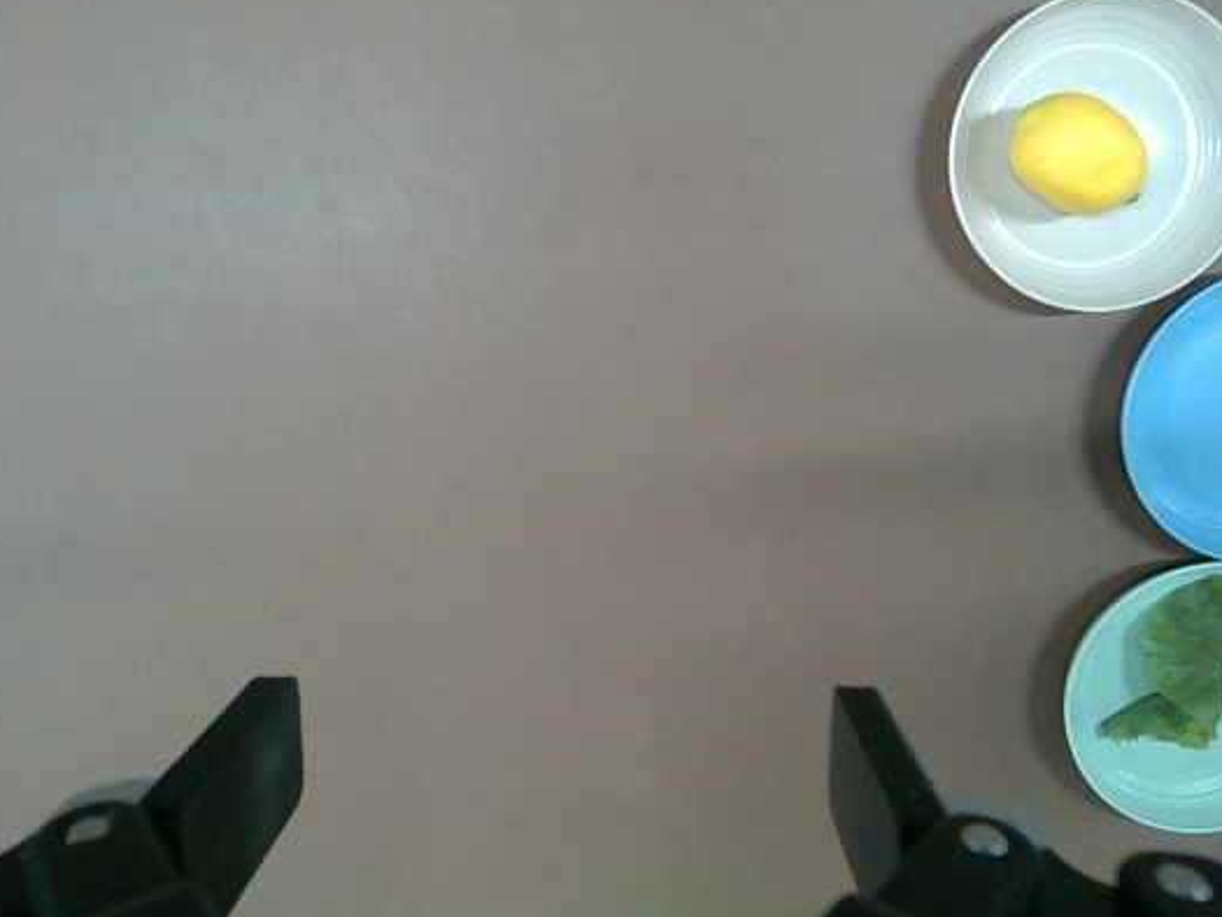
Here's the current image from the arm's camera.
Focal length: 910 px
(1) What width must the gripper clear to close on the lemon (inches)?
Solution: About 3.3 in, judging by the image.
(2) Which is the more distant of the lemon and the lettuce?
Solution: The lettuce.
(3) Give the depth of the plate located at (1137, 47) relative to the camera. I need it in inches.
Solution: I'd estimate 22.1 in.
